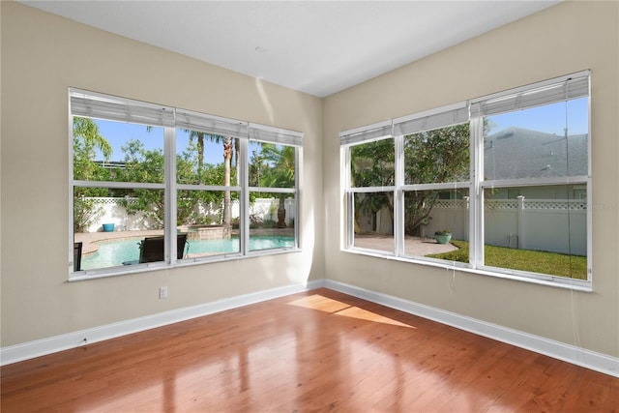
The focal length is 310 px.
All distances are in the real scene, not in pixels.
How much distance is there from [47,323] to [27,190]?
1.15 m

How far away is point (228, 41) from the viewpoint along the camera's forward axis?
3.16 m

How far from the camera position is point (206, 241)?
12.2 feet

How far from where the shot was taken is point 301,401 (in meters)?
2.03

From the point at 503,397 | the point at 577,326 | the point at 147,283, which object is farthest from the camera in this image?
the point at 147,283

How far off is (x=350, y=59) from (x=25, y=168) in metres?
3.27

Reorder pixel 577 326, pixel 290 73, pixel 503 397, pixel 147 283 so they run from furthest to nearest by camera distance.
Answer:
pixel 290 73, pixel 147 283, pixel 577 326, pixel 503 397

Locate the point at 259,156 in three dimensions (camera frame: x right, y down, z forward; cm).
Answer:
(-67, -67, 421)

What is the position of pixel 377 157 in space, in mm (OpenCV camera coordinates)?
(907, -656, 4180)

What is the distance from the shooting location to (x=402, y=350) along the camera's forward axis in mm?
2729

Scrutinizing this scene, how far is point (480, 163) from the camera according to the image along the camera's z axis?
3.15 m

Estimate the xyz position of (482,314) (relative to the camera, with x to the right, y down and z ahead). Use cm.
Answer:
(167, 105, 304)

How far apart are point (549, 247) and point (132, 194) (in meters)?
3.99

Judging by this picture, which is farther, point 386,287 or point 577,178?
point 386,287

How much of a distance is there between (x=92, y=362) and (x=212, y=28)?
3080 mm

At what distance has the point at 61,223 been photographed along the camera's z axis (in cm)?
279

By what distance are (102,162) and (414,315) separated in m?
3.64

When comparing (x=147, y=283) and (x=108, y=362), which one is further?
(x=147, y=283)

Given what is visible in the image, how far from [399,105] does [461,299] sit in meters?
2.28

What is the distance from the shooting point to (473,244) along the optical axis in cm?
320

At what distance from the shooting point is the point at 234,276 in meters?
3.88

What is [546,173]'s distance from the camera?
2.74m

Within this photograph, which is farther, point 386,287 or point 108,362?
point 386,287
